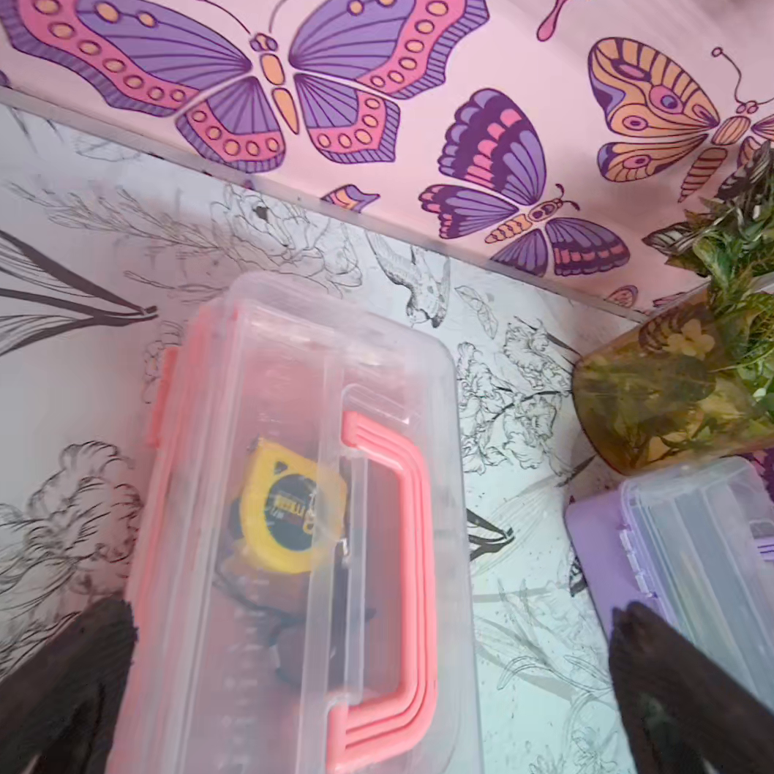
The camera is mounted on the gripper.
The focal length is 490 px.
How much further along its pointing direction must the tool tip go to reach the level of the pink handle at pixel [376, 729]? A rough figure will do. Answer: Around 5 cm.
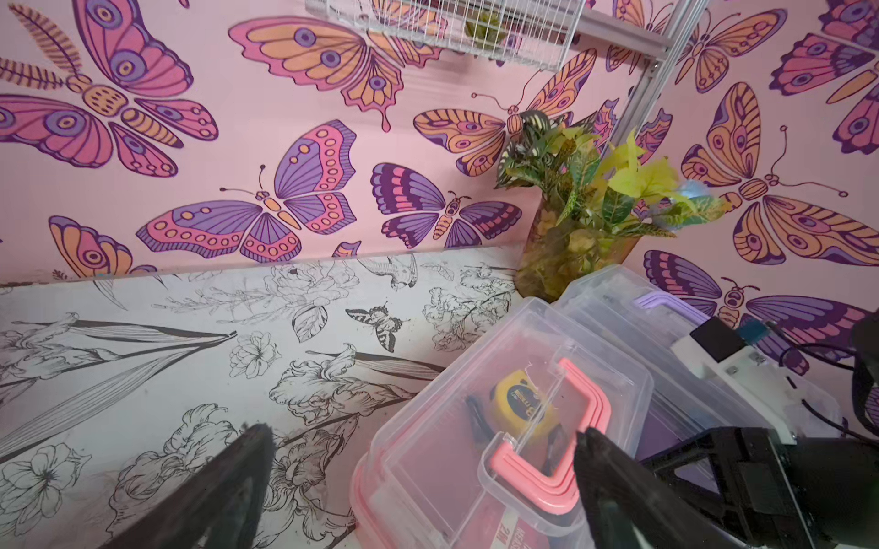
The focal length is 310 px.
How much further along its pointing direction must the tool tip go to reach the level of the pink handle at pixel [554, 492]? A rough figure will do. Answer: Around 6 cm.
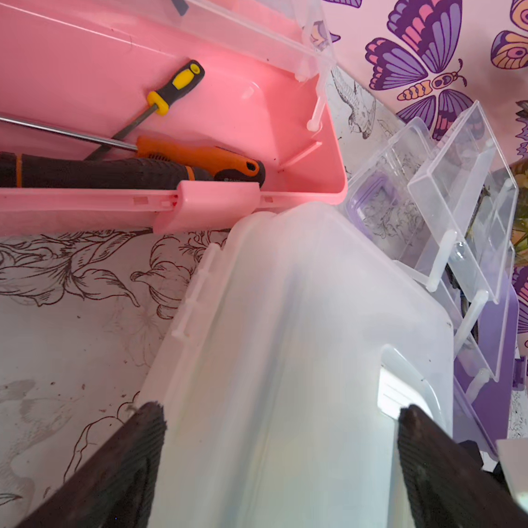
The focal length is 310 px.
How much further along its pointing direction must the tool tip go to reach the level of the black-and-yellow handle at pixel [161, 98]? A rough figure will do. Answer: Around 20 cm.
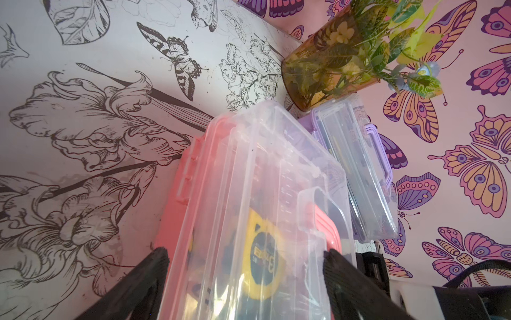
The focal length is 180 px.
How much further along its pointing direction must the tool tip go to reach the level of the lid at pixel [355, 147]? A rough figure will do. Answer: Around 23 cm.
